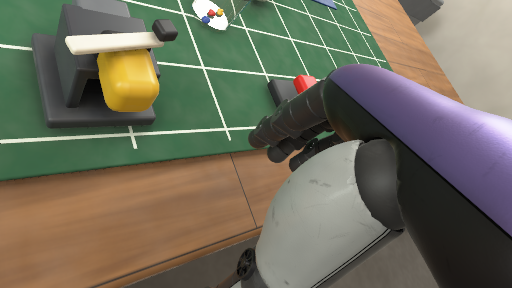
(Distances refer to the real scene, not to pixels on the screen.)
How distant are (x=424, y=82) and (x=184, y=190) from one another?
128.8 centimetres

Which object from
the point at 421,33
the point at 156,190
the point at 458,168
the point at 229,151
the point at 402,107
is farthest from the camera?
the point at 421,33

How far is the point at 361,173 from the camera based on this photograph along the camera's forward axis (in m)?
0.12

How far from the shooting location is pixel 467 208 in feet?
0.28

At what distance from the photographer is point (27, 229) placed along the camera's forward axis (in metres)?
0.29

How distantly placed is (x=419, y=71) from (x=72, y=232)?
1460 millimetres

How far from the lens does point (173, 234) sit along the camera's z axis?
14.69 inches

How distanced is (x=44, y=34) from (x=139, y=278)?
302 mm

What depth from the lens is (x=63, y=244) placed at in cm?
30.3

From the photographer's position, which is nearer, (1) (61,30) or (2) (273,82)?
(1) (61,30)

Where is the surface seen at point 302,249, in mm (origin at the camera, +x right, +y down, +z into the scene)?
(21, 47, 134)

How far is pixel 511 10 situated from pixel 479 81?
1.982 feet

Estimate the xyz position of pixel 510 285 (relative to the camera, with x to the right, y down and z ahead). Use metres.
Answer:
(0.061, 0.034, 0.073)

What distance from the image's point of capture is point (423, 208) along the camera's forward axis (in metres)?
0.10

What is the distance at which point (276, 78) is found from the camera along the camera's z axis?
25.26 inches

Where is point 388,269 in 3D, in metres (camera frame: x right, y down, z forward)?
(0.785, 0.744, 1.807)

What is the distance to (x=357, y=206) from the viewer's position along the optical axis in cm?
12.1

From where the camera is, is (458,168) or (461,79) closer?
(458,168)

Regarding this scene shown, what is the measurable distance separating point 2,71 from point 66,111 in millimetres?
82

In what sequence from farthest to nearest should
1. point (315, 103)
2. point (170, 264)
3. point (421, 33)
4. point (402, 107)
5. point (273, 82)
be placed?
1. point (421, 33)
2. point (273, 82)
3. point (170, 264)
4. point (315, 103)
5. point (402, 107)

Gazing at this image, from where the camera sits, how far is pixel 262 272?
0.495 feet

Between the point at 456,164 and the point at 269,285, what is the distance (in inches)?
3.93

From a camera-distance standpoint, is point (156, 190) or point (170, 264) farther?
point (156, 190)
